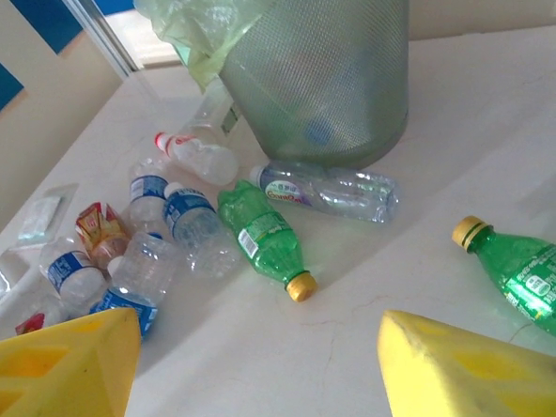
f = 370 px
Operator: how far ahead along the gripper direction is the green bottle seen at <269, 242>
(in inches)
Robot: 10.1 inches
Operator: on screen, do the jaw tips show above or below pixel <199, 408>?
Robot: above
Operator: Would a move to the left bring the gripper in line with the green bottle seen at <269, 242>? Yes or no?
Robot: no
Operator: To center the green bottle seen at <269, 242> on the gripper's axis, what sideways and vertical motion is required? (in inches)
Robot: right: 0.5 inches; down: 5.8 inches
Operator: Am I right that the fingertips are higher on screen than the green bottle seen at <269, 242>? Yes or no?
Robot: no
